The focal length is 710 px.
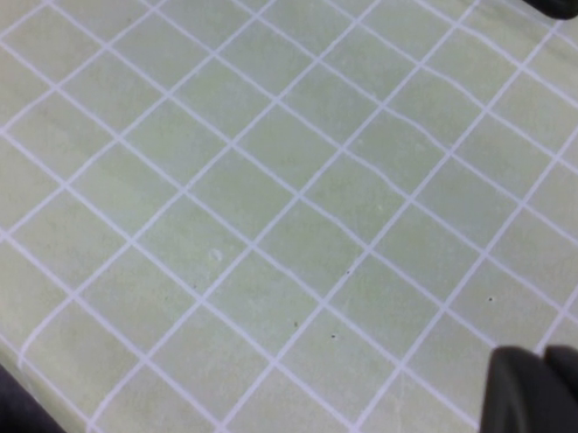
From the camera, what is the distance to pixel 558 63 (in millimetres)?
450

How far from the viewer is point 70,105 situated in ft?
1.29

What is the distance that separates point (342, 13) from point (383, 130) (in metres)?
0.09

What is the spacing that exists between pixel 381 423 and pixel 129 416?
0.392ft

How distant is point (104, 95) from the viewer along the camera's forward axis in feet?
1.31

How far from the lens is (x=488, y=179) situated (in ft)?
1.34

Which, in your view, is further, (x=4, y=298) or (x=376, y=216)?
(x=376, y=216)

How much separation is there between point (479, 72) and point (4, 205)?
0.29m

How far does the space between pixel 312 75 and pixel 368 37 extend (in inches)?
1.84

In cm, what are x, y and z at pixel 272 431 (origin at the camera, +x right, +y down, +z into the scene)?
(-0.8, 10.1, 33.5)

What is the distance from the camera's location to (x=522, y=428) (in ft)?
0.31

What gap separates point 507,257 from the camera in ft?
1.28

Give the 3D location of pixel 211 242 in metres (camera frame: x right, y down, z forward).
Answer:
(-0.040, 0.014, 0.370)

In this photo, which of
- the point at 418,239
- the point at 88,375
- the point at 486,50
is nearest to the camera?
the point at 88,375

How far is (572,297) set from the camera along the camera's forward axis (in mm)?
384

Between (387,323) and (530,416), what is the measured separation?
0.27 meters

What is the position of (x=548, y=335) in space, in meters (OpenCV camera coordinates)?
(0.133, 0.061, 0.373)

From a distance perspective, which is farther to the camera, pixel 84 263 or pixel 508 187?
pixel 508 187

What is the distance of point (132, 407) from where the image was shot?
0.33 metres

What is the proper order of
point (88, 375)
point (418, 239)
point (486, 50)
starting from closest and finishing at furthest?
1. point (88, 375)
2. point (418, 239)
3. point (486, 50)

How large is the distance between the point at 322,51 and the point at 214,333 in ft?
0.61

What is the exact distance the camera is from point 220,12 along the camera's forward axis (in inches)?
17.03

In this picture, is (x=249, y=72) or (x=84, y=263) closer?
(x=84, y=263)
